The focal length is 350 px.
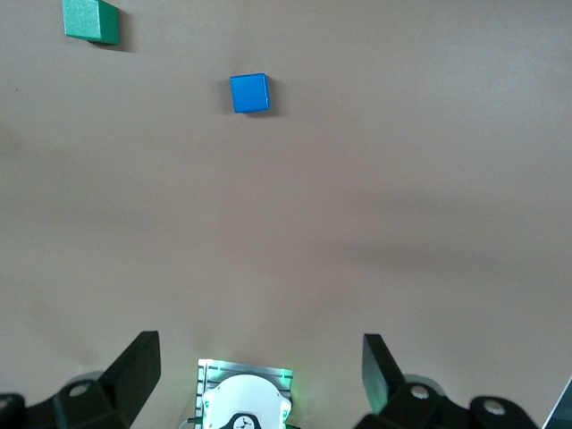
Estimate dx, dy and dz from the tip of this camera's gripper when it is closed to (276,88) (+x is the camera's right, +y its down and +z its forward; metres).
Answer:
(-0.007, -0.257, 0.367)

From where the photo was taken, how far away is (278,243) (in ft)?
2.03

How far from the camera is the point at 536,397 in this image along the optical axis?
0.73 m

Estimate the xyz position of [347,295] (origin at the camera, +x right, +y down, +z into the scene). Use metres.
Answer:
(0.112, 0.150, 0.654)

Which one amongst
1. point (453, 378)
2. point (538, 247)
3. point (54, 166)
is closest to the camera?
point (54, 166)

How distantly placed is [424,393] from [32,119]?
2.192ft

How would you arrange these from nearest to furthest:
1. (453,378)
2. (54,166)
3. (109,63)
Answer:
(109,63) → (54,166) → (453,378)

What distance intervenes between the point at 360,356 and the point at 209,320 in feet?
1.03

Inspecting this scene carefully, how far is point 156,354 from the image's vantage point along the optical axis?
0.15 meters

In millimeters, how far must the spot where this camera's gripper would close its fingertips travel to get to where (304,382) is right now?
636

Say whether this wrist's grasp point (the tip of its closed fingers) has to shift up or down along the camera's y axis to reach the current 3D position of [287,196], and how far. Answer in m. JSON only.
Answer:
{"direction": "up", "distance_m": 0.093}

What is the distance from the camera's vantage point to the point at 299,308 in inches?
26.18

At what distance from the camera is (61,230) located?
0.61m

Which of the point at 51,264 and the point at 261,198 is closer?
the point at 261,198

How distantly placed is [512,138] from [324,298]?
42.0cm

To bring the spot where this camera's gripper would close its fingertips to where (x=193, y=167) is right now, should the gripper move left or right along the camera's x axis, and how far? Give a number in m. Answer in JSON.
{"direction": "left", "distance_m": 0.147}

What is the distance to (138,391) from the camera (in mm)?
128

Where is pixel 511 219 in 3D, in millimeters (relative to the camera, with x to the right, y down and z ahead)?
(391, 6, 600)

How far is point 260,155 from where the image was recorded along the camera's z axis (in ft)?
1.86

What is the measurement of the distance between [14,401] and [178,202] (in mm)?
504

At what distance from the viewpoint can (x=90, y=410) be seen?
97 millimetres

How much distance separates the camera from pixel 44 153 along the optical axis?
568mm

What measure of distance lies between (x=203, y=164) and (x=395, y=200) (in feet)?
1.08

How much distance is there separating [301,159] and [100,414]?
1.643ft

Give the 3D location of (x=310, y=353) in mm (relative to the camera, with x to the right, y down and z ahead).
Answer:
(45, 279, 700)

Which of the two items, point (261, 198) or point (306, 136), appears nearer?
point (306, 136)
